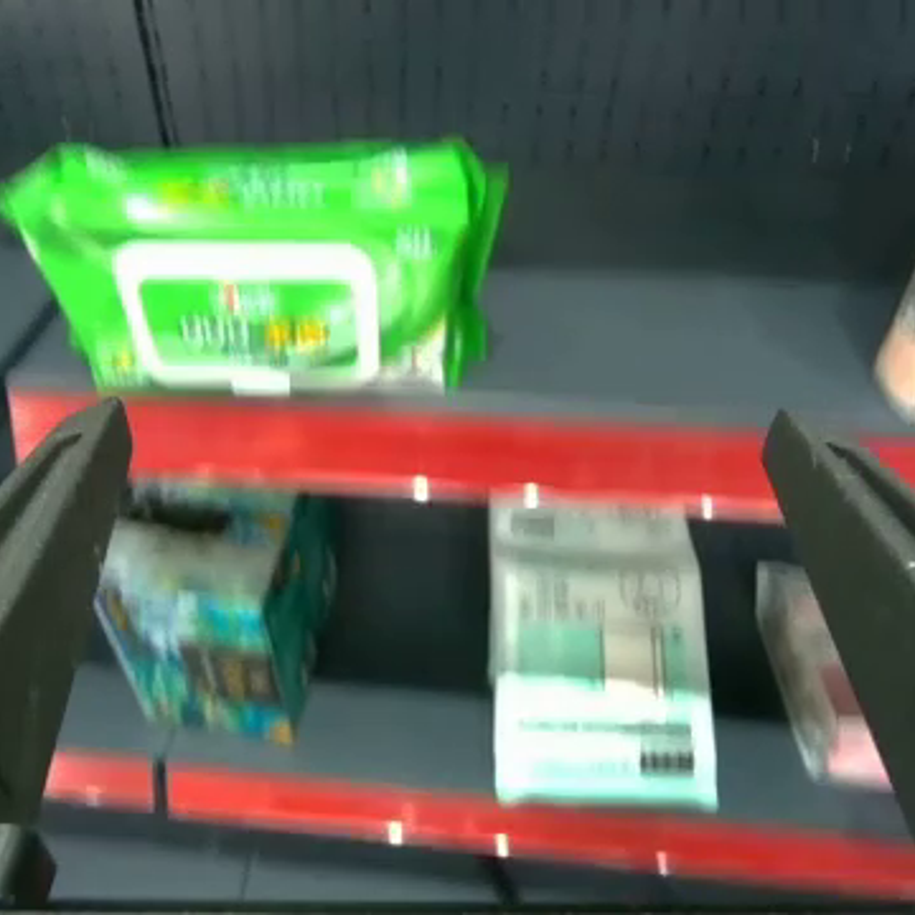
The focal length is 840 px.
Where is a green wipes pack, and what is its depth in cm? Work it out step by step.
Position in the image: (265, 270)
Endpoints: (45, 270), (484, 266)
Apparent span = sqrt((484 - 45)^2 + (270 - 266)^2) = 439 px
Real span: about 19.3 cm
Distance = focal length * real span / apparent span = 840 * 19.3 / 439 = 36.9 cm
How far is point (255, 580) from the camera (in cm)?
57.8
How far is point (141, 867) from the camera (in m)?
0.961
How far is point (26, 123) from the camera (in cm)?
62.0
